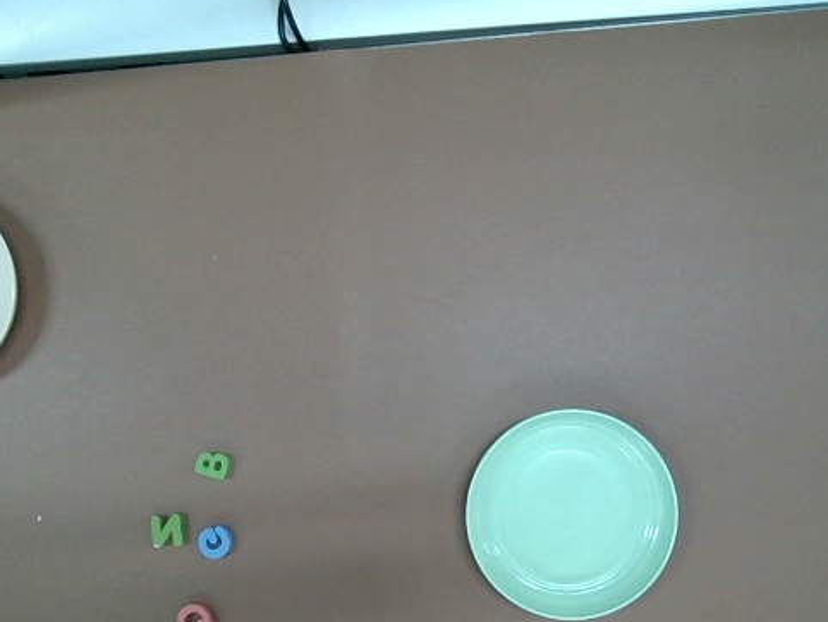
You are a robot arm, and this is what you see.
Set the gripper width for the plate near x=571, y=497: how wide is it?
(1) 91 mm (2) 199 mm (3) 42 mm
(2) 199 mm

